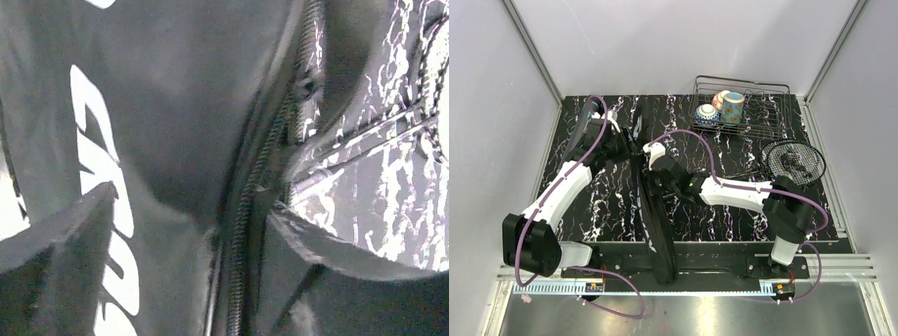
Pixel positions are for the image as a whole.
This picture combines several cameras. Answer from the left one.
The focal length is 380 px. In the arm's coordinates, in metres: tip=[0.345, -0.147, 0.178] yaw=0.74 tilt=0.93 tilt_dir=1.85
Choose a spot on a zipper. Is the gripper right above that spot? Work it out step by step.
Zipper: pixel (254, 207)
Spot straight below the gripper: (177, 191)
Gap right in the image ≈ 0.006 m
Gap up in the image ≈ 0.002 m
Image right, in the arm's axes = (cos(yaw), sin(yaw)) = (cos(0.74), sin(0.74)) = (0.738, 0.674)
Image up, in the arm's axes = (-sin(yaw), cos(yaw)) = (-0.674, 0.738)
Move = gap right × image right + gap up × image up = 0.006 × (0.738, 0.674) + 0.002 × (-0.674, 0.738) = (0.003, 0.006) m
Goal = tip + move = (0.345, -0.147) + (0.003, 0.006) = (0.348, -0.141) m
Length of the move = √(0.003² + 0.006²) = 0.007 m
Lined up (within 0.02 m)? 0.007 < 0.02, so yes
